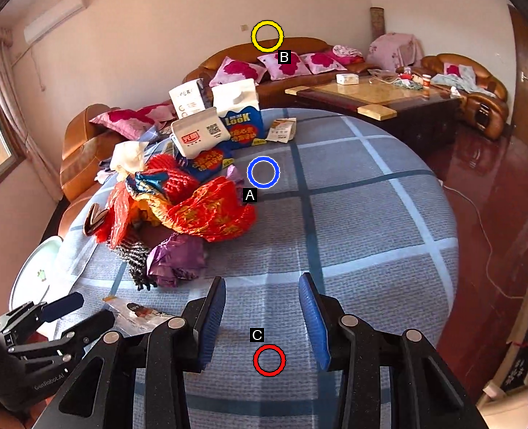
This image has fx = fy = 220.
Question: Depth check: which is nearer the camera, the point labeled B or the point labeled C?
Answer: The point labeled C

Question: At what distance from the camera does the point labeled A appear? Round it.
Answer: 29 centimeters

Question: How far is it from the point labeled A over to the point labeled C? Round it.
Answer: 23 centimeters

